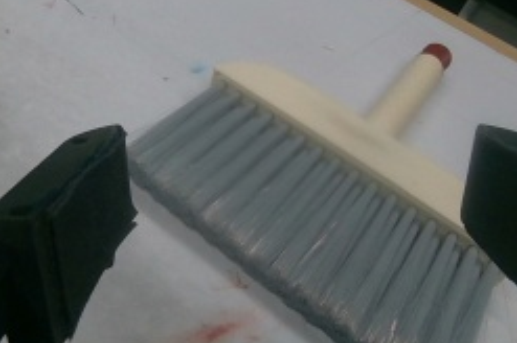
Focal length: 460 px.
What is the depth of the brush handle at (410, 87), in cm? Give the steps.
Physical size ≈ 2.1 cm
Endpoints: (397, 78), (426, 99)
Size in pixels = sqrt((426 - 397)^2 + (99 - 78)^2) = 36 px
Distance = focal length * physical size / size in pixels = 460 * 2.1 / 36 = 26.8 cm
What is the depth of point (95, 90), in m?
0.220
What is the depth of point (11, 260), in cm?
6.5
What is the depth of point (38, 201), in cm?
6.8
